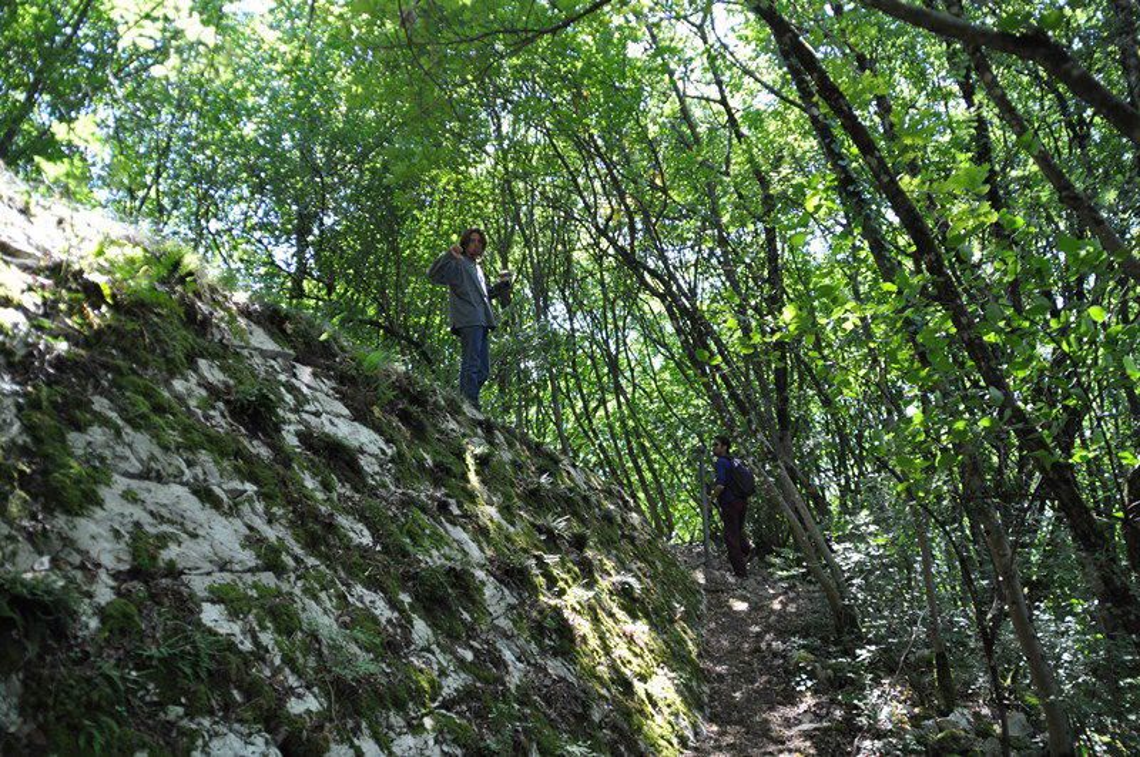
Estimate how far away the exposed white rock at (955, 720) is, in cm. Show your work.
Edges: (936, 720), (973, 722)
Actual size ≈ 28.2 cm
Apparent size = √((973 − 936)² + (722 − 720)²) = 37 px
Focal length ≈ 770 px
Depth = focal length × actual size ÷ apparent size = 770 × 28.2 ÷ 37 = 586.9 cm
